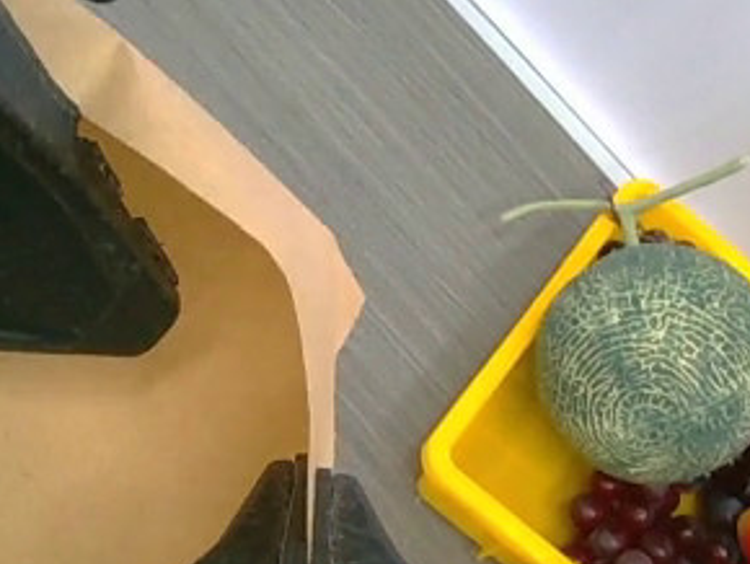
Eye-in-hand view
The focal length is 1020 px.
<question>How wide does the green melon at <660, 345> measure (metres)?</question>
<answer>~0.113 metres</answer>
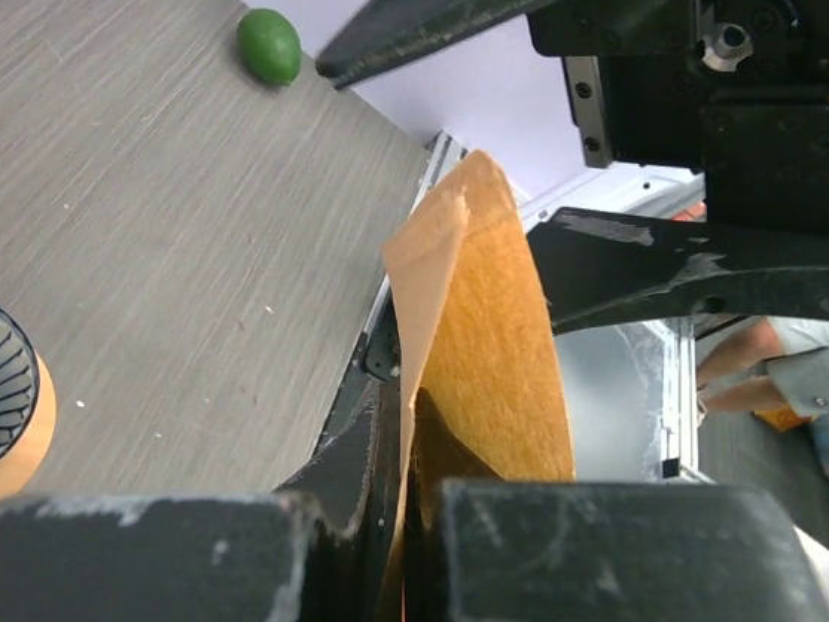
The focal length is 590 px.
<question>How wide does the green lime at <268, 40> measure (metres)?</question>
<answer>~0.069 metres</answer>
